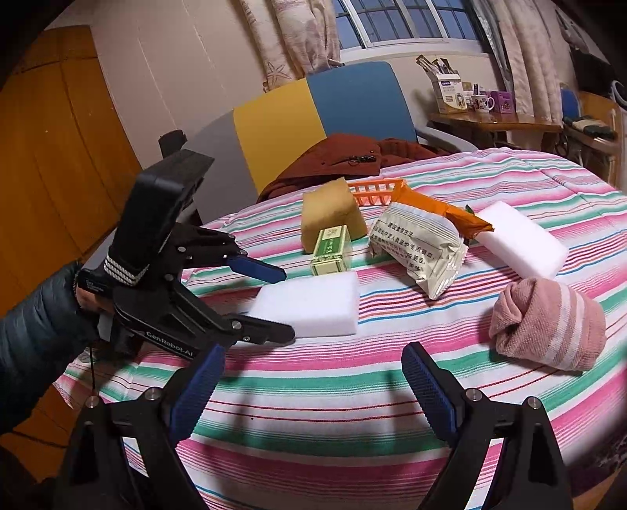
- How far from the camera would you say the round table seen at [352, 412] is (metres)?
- 0.131 metres
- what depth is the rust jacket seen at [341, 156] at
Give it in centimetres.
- 47.4 centimetres
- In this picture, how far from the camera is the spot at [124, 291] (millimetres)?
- 121 millimetres
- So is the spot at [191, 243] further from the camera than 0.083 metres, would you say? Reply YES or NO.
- YES
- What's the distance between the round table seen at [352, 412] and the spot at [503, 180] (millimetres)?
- 403 millimetres
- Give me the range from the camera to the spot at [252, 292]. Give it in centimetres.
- 27.3 centimetres
